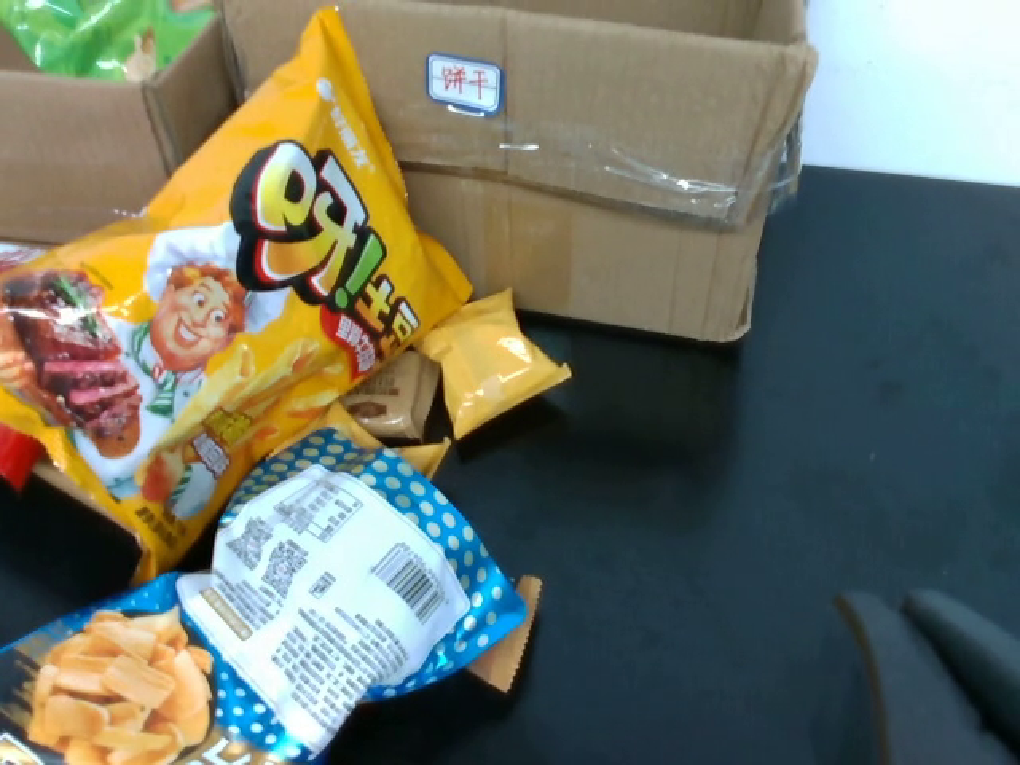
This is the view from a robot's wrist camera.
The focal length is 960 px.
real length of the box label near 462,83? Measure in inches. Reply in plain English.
1.5 in end to end.

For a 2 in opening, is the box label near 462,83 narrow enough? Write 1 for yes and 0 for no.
1

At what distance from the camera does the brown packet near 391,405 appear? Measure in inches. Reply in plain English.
I'd estimate 20.5 in.

